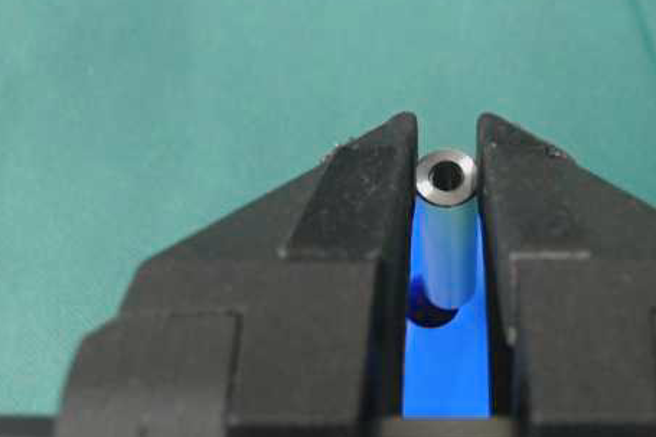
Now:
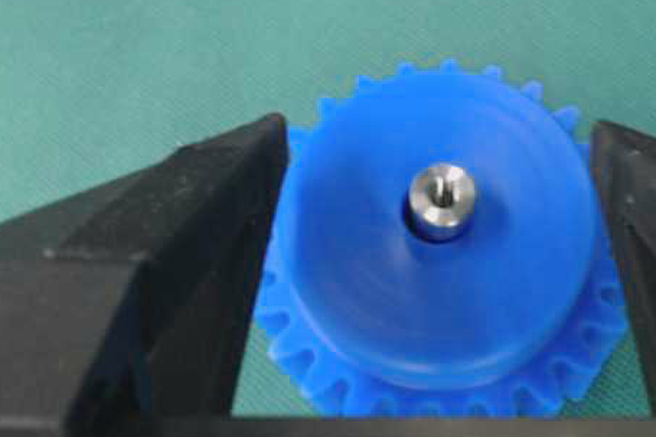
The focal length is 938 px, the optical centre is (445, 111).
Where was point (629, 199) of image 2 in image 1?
on the gripper
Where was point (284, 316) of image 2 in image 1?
hidden
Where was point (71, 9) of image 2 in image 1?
[124, 127]
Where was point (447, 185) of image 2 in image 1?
moved
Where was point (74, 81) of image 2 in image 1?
[126, 189]
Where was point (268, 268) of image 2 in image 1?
hidden
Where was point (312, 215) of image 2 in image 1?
hidden
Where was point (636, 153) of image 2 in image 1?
on the gripper
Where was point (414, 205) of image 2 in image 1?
moved
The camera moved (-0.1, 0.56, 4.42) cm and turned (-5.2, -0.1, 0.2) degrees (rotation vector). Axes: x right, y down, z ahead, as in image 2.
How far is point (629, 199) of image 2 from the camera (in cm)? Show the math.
In image 1: it moves with the camera, so can't triangulate
Depth ≈ 14.1 cm
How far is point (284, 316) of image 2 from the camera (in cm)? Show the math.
In image 1: hidden, so can't triangulate
Depth ≈ 18.1 cm
